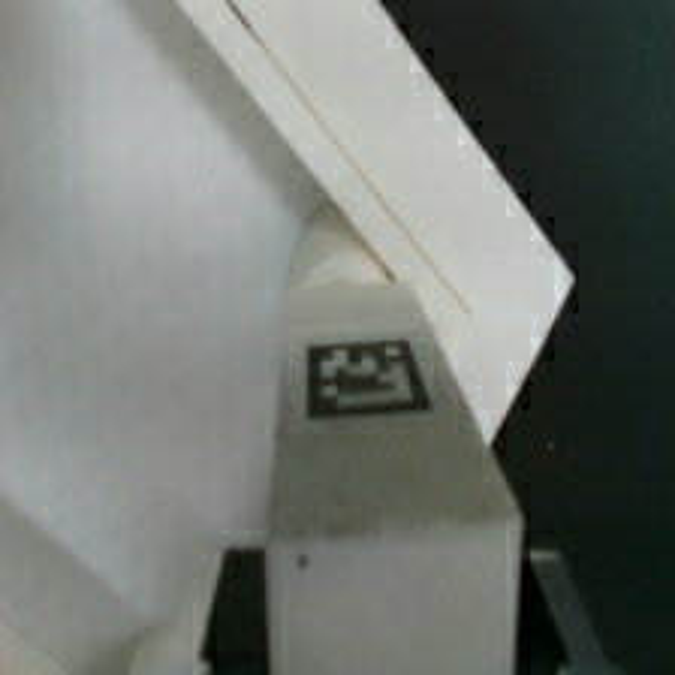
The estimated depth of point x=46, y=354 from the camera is 15.9 cm.
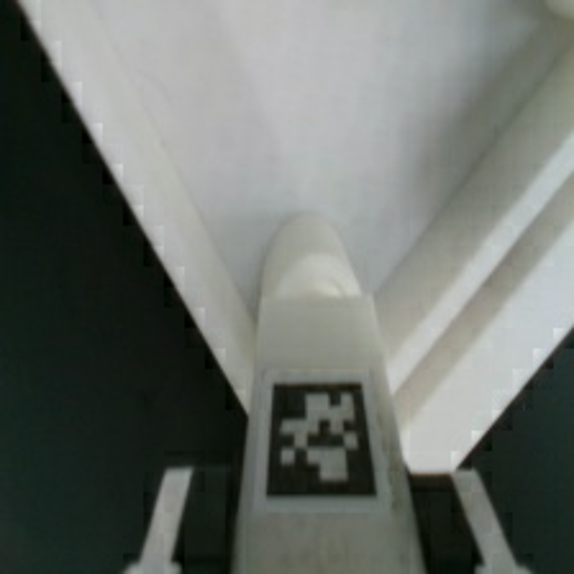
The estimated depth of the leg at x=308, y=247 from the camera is 13.7 cm.
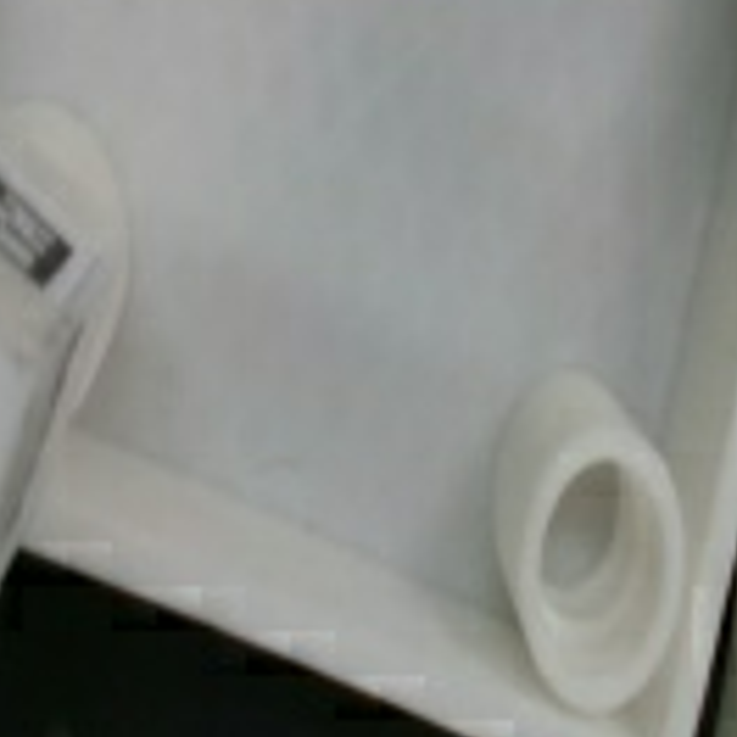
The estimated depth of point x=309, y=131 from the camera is 18.1 cm.
